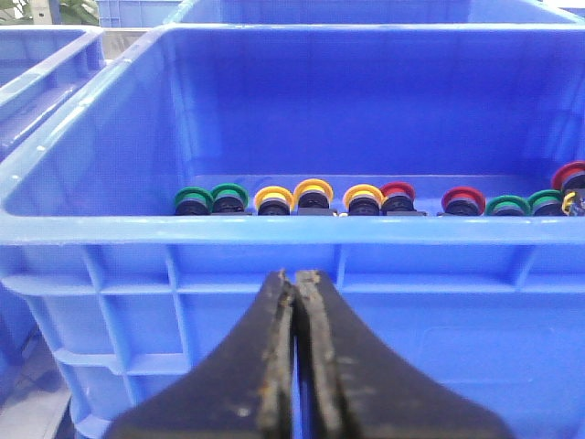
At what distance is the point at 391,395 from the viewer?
0.204ft

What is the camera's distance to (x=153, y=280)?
18.1 centimetres

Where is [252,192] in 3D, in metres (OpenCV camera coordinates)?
(-0.043, -0.009, 0.483)

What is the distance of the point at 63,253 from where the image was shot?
0.172 meters

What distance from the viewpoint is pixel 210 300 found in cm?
18.6

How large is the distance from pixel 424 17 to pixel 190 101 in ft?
1.405

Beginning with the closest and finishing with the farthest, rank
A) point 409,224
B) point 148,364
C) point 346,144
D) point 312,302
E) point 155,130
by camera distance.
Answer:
point 312,302 < point 409,224 < point 148,364 < point 155,130 < point 346,144

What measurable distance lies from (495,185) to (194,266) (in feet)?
1.371

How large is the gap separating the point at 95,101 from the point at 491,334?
0.806 feet

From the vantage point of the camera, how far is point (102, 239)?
16.1 centimetres

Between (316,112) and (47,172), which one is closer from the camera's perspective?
(47,172)

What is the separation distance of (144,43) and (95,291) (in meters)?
0.265

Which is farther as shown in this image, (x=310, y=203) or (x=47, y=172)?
(x=310, y=203)

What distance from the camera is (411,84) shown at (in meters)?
0.453

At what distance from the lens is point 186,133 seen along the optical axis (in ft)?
1.513

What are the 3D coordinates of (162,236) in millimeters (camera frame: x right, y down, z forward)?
(-47, 13, 162)

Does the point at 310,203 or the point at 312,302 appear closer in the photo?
the point at 312,302

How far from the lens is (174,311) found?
0.191 meters

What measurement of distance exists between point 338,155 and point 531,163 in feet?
0.709

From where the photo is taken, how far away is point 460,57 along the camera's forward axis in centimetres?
43.9

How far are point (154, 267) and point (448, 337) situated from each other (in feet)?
0.432

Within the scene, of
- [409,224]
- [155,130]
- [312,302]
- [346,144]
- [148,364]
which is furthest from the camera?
[346,144]

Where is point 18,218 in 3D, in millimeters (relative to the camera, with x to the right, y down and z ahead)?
(-101, 6, 168)
